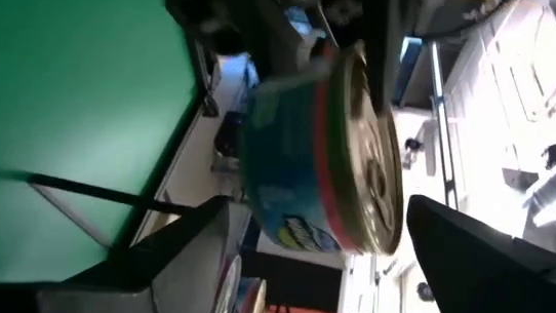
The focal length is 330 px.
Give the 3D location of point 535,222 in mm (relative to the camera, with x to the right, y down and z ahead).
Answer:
(1801, 458, 2228)

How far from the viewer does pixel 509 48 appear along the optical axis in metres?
3.576

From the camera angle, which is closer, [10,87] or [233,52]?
[233,52]

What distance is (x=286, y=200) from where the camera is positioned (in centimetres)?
11.1

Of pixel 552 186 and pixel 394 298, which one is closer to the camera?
pixel 552 186

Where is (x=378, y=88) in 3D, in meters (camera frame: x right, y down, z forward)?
(0.042, -0.028, 0.137)

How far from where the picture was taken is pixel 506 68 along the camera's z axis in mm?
3560

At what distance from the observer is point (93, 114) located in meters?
0.403

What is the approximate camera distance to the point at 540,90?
3.078 m

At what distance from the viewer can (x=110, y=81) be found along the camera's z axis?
1.379 ft

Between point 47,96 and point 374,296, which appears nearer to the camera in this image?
point 47,96

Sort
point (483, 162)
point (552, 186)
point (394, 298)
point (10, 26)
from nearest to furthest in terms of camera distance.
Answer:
point (10, 26), point (552, 186), point (483, 162), point (394, 298)

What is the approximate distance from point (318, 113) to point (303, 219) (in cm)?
3.6

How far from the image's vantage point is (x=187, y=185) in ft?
9.478

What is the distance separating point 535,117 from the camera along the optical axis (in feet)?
9.884

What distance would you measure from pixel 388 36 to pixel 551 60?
3884 mm

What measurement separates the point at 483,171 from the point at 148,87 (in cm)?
356.9

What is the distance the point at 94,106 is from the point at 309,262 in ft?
17.129

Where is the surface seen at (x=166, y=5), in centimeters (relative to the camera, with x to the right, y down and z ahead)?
(-6.1, -8.3, 18.7)

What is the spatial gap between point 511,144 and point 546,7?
136.1 cm

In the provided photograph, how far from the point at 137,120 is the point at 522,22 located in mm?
4293

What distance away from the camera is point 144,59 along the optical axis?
47.9 centimetres

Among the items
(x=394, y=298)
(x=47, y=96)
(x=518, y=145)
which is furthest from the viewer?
(x=394, y=298)
